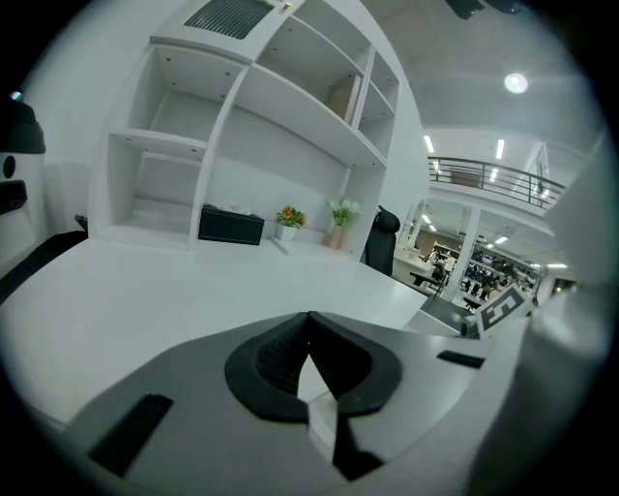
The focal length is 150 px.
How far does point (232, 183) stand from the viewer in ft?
1.718

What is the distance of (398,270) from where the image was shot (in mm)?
1496

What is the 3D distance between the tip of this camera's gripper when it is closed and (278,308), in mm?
133

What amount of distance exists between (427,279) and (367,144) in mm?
1160

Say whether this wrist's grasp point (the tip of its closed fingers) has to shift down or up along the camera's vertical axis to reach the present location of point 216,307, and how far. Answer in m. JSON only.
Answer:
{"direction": "down", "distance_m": 0.036}

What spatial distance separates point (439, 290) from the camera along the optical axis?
2888mm

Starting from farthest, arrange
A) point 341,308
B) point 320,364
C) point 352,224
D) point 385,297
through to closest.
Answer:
point 352,224 > point 385,297 > point 341,308 > point 320,364

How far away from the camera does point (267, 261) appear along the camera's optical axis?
1.337 feet

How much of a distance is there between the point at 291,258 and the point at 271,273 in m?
0.159

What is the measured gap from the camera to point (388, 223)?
1075 mm

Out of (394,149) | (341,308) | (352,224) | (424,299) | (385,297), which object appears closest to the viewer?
(341,308)

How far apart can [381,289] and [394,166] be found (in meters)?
1.160

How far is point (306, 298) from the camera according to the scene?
10.79 inches

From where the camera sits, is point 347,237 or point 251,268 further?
point 347,237

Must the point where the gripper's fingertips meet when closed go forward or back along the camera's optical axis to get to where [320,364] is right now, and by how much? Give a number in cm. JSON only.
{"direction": "back", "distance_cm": 2.8}

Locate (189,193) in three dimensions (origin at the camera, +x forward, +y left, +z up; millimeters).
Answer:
(436, 432, 188)

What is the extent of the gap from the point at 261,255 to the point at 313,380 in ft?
1.199

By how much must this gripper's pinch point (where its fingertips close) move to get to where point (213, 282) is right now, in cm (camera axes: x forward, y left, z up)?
(12.0, 17.4, -1.5)

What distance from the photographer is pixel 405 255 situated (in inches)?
65.00

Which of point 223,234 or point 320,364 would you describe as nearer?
point 320,364

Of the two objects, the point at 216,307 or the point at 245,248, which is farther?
the point at 245,248

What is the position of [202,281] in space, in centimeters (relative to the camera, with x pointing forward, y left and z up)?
(22.0, 18.2, -6.5)

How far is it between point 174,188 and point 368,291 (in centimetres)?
73.2

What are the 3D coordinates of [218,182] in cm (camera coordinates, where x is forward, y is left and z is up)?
(49.2, 34.3, 24.0)

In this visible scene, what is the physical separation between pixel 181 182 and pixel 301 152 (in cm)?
53.0

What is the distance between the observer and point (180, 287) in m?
0.182

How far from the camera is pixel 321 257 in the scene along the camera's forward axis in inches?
23.52
